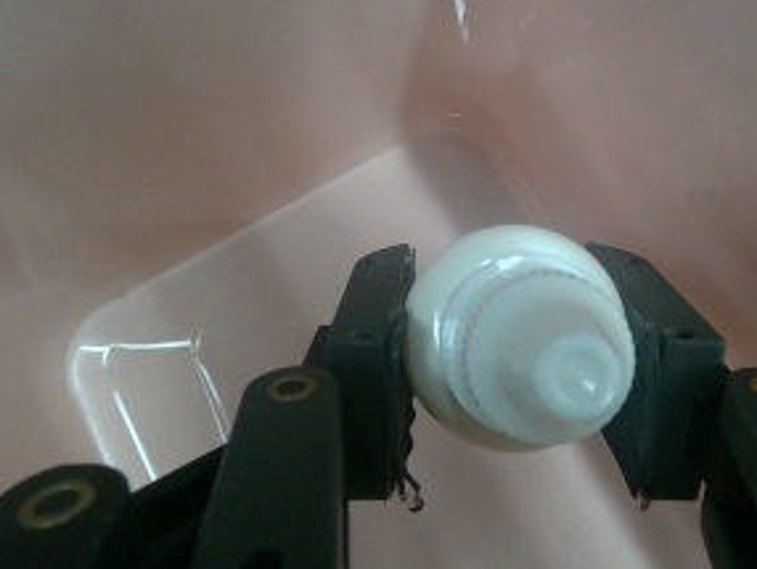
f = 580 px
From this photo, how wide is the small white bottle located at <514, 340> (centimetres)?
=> About 3.0 centimetres.
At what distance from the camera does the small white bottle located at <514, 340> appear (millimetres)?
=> About 72 millimetres.
